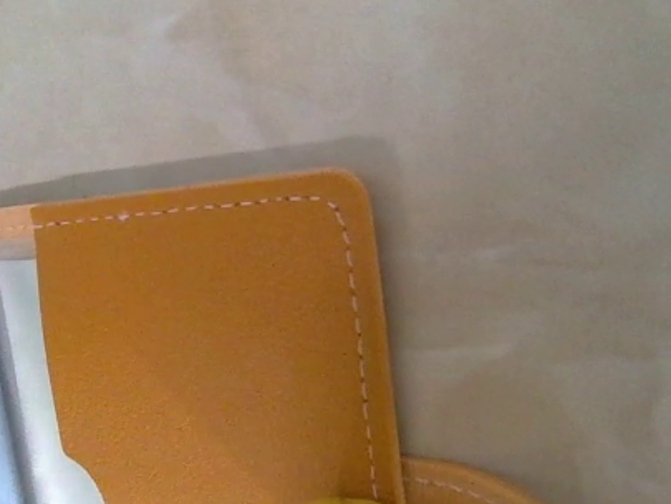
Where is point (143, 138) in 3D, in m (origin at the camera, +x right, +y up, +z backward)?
(-0.030, 0.017, -0.102)

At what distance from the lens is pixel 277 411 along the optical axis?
92 mm

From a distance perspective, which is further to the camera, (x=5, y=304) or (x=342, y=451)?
(x=5, y=304)

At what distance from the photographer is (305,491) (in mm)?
92

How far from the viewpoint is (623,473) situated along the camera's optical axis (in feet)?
0.260

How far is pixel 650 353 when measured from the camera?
0.250 feet

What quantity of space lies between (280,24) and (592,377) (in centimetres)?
6.1

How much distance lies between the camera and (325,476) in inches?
3.58

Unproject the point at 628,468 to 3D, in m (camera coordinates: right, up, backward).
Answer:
(0.036, -0.027, -0.079)

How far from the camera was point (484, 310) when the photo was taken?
83mm

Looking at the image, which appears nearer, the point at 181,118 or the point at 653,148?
the point at 653,148

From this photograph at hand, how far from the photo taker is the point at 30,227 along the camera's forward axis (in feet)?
0.350

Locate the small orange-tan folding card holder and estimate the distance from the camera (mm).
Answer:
(204, 363), 96 mm

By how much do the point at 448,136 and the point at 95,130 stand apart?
2.26 inches

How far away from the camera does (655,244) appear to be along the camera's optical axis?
0.244 ft

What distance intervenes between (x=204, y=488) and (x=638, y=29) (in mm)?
85
